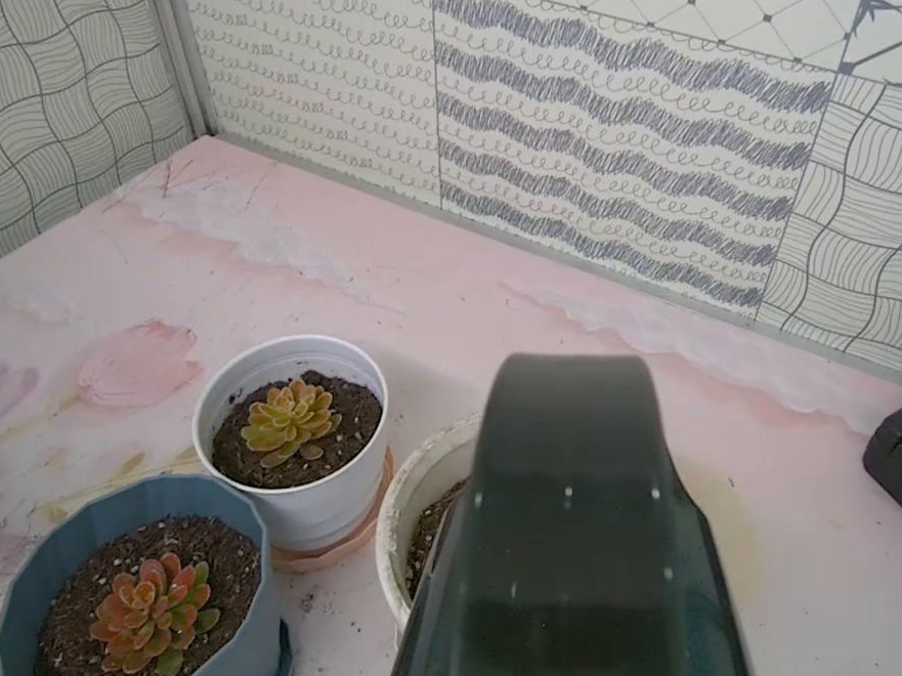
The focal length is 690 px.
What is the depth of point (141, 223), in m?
0.813
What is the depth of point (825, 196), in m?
0.665
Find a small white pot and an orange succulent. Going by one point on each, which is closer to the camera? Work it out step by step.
Small white pot: pixel (319, 510), depth ≈ 46.3 cm
Orange succulent: pixel (156, 613), depth ≈ 38.7 cm
Comparison: 38.7 < 46.3
Answer: orange succulent
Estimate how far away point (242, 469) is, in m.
0.480
